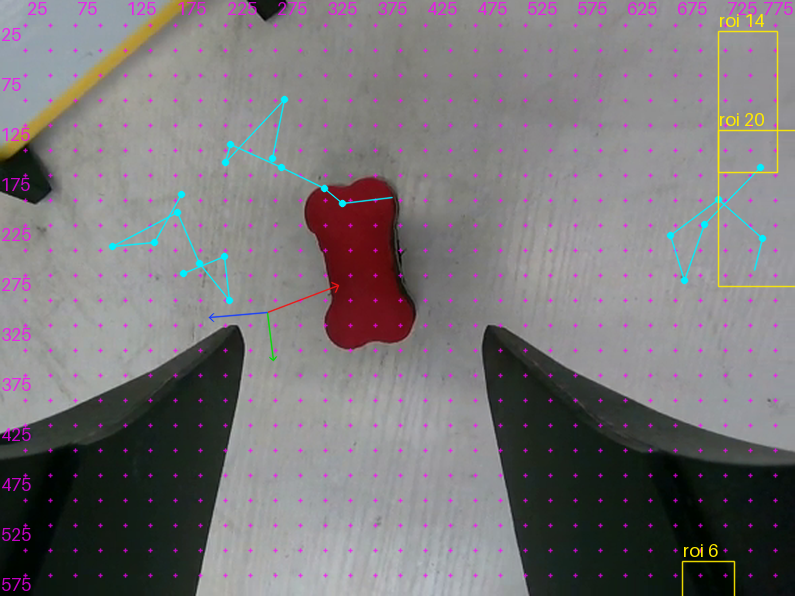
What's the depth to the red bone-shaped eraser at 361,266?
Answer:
22.1 centimeters
